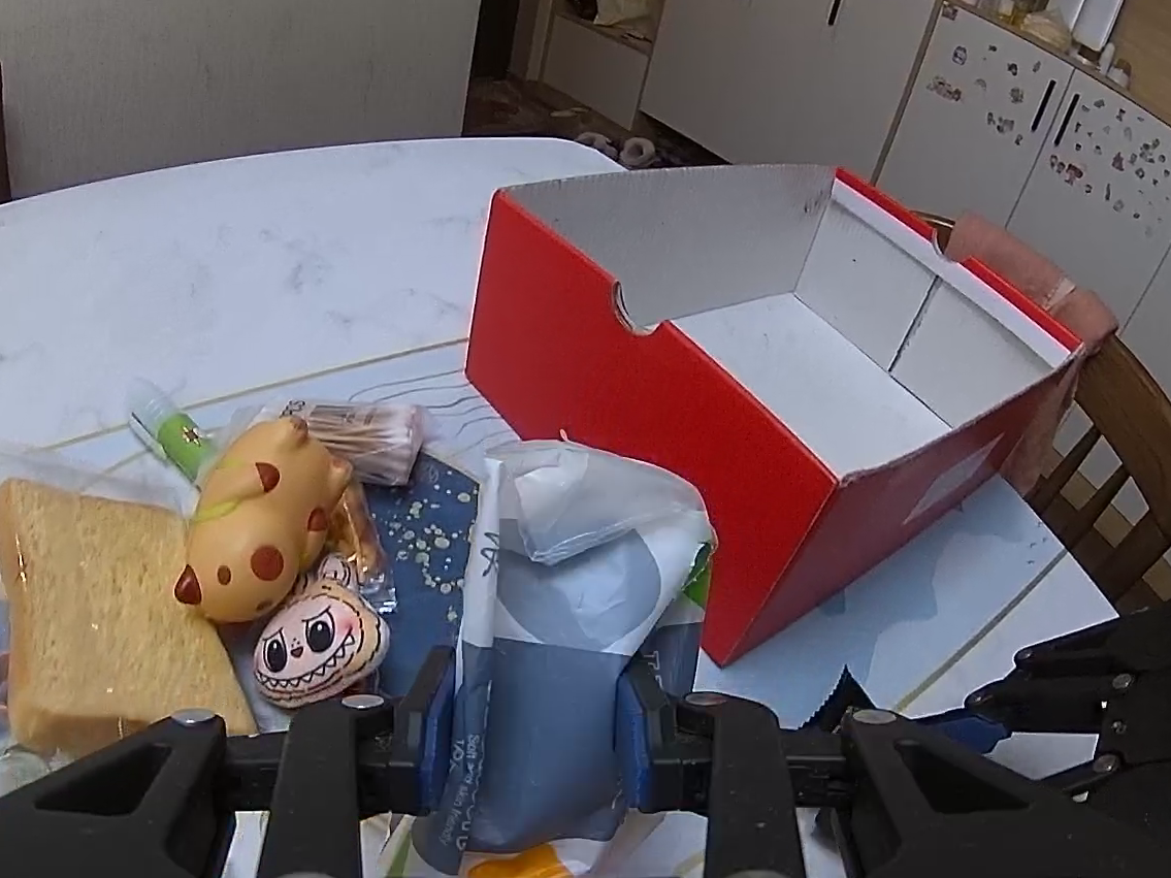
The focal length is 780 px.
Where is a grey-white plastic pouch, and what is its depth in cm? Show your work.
Location: (589, 544)
Edge pixels: (536, 844), (612, 454)
Size in the image = sqrt((612 - 536)**2 + (844 - 454)**2) = 397 px
Physical size ~ 7.4 cm
Distance from the camera = focal length * physical size / size in the image = 780 * 7.4 / 397 = 14.5 cm
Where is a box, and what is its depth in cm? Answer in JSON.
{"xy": [773, 334], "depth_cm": 49.9}
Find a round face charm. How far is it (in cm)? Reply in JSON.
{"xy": [325, 638], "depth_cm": 24.6}
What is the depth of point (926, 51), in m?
1.626
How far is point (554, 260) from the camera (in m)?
0.318
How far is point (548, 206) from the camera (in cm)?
36.2
